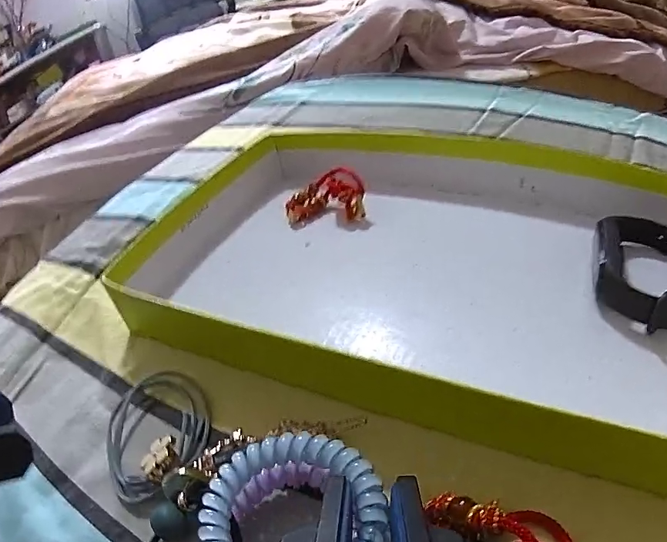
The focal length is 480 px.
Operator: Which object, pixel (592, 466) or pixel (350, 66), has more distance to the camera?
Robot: Pixel (350, 66) is further away.
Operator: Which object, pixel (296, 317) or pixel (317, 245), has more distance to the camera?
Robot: Pixel (317, 245) is further away.
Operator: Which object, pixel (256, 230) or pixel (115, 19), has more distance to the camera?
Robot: Pixel (115, 19) is further away.
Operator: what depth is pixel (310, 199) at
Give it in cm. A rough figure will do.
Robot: Looks like 26 cm.
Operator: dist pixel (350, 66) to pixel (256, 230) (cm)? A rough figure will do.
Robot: They're about 57 cm apart.
